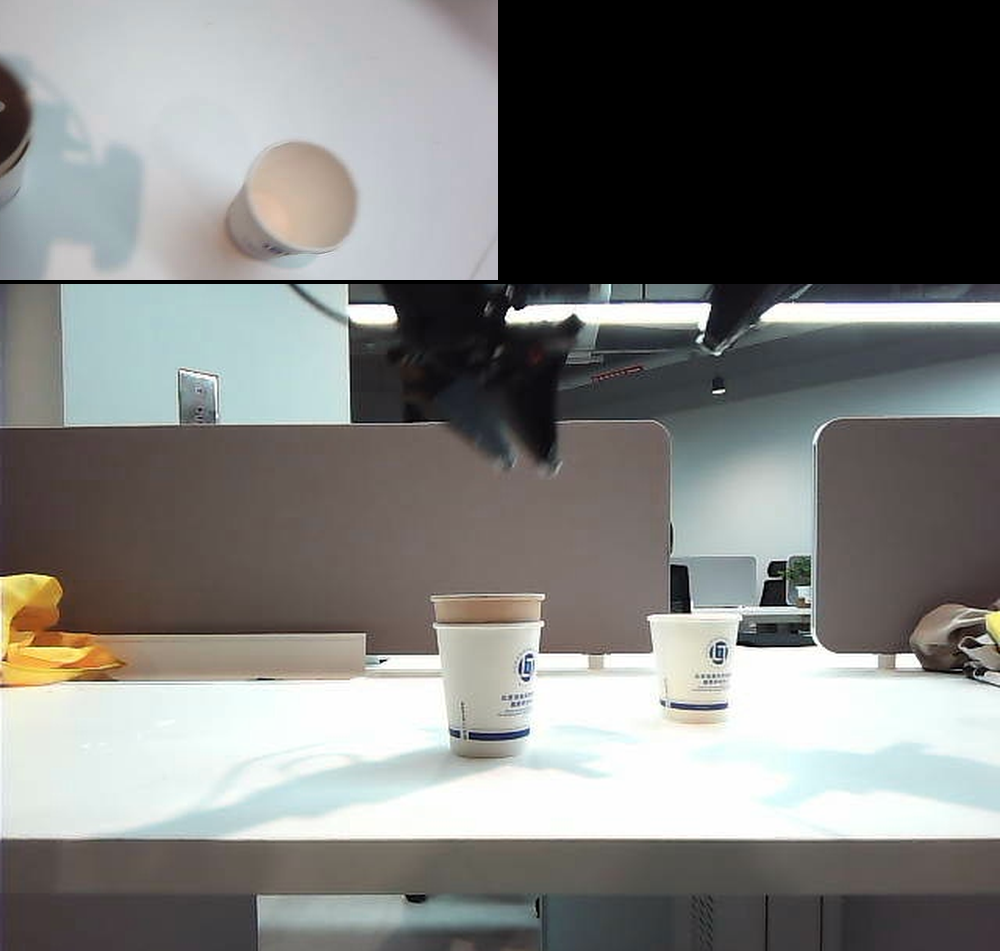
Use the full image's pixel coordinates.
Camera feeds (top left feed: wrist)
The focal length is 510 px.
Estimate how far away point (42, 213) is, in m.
0.360
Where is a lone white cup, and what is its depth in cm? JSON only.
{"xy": [293, 204], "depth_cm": 38.4}
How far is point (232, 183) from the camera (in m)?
0.401
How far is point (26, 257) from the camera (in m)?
0.347
